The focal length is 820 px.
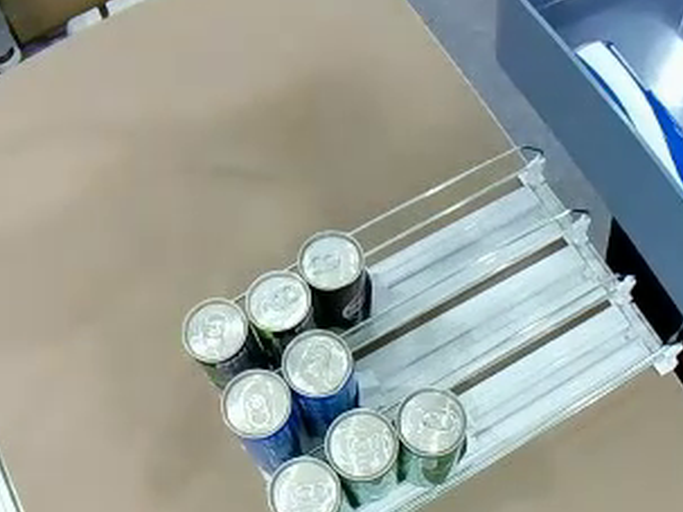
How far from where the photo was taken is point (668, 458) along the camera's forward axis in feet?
2.205

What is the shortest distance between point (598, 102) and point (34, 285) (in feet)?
1.923

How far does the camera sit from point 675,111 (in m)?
0.540

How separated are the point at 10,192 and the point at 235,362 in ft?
1.287

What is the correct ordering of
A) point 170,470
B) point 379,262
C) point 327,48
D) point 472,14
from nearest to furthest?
point 170,470 < point 379,262 < point 327,48 < point 472,14

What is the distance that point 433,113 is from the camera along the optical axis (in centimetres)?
84.9

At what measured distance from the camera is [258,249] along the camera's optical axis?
0.793m

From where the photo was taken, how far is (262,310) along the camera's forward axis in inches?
24.66

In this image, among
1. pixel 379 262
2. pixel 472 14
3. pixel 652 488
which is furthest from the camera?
pixel 472 14

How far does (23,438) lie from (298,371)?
32.2cm

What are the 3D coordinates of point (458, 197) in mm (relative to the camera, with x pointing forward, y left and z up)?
(802, -115, 59)

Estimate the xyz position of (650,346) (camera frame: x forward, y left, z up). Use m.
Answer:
(0.715, -0.286, -0.081)

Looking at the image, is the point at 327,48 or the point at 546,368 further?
the point at 327,48

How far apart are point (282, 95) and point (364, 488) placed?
46.0cm

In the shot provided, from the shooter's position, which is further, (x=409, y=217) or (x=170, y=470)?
(x=409, y=217)

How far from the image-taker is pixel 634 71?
55.0 cm

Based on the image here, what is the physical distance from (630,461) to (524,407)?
108mm

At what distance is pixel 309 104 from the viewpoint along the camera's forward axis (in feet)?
2.840

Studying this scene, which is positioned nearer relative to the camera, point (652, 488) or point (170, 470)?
point (652, 488)

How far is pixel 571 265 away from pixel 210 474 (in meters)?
0.389

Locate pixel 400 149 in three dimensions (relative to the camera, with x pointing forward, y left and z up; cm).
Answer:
(83.2, -5.8, 10.9)

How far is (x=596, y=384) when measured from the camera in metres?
0.703

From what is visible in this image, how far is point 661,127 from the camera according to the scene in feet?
1.695
